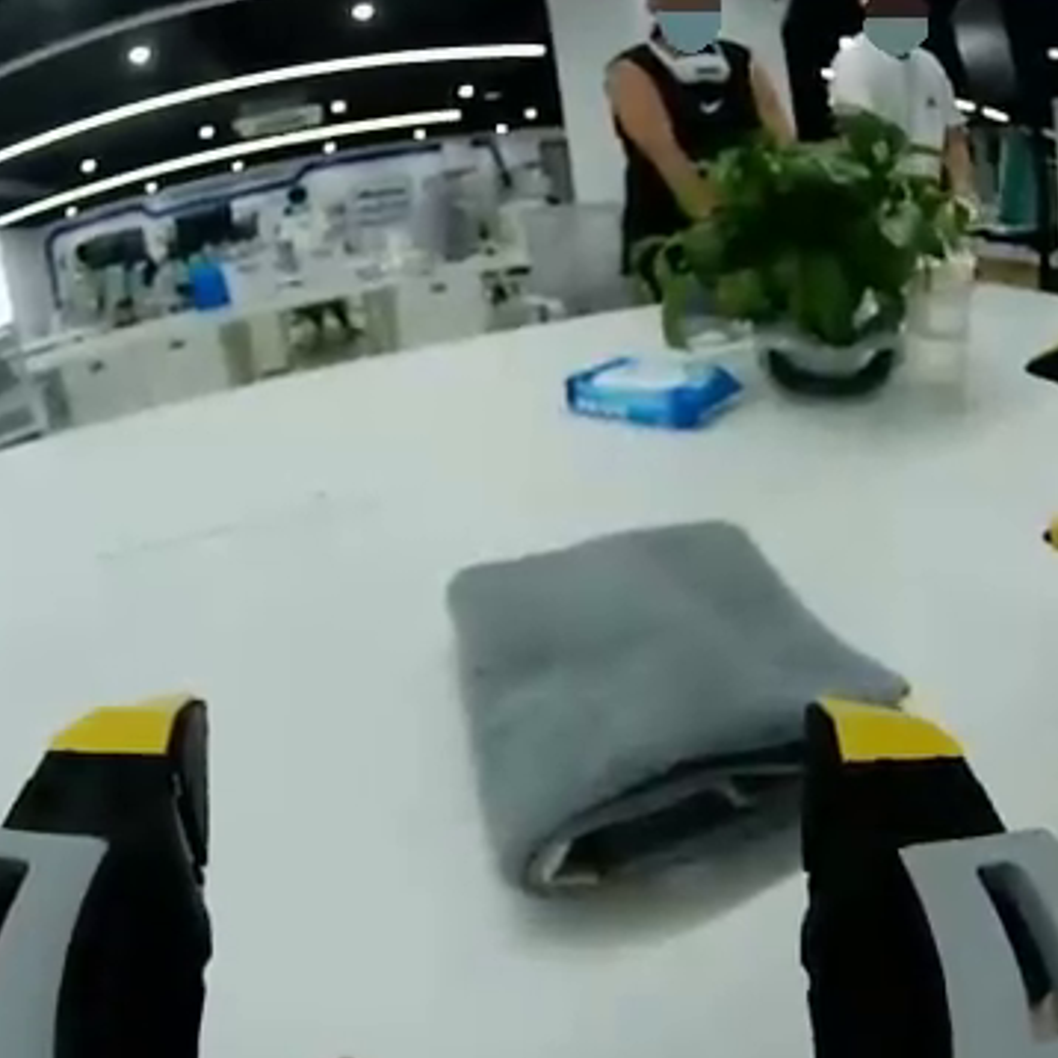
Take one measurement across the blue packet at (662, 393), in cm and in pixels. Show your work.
True size ~ 18.5 cm
Edges: (565, 393), (737, 393)
Size in the image = 737 - 565 = 172 px
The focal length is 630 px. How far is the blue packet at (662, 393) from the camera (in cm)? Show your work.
Distance from the camera = focal length * true size / size in the image = 630 * 18.5 / 172 = 67.8 cm
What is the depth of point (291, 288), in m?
3.115
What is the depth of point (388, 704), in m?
0.295
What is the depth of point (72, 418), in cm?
229.9
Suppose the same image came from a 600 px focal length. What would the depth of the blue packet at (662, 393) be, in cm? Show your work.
Distance from the camera = focal length * true size / size in the image = 600 * 18.5 / 172 = 64.5 cm
